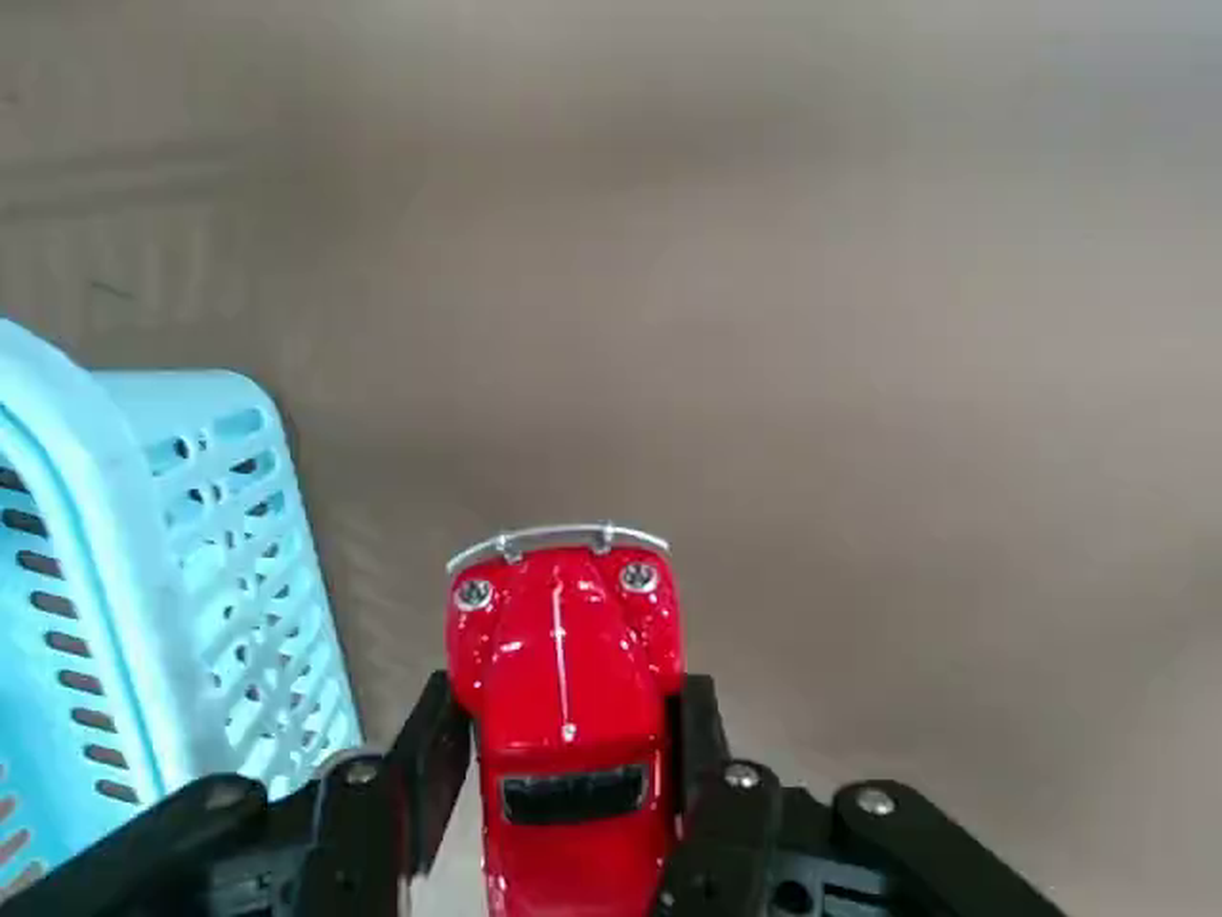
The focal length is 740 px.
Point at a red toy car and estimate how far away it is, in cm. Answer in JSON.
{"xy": [562, 616], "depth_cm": 13.3}
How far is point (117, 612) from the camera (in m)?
0.182
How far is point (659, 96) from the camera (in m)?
0.320
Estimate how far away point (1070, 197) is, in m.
0.334
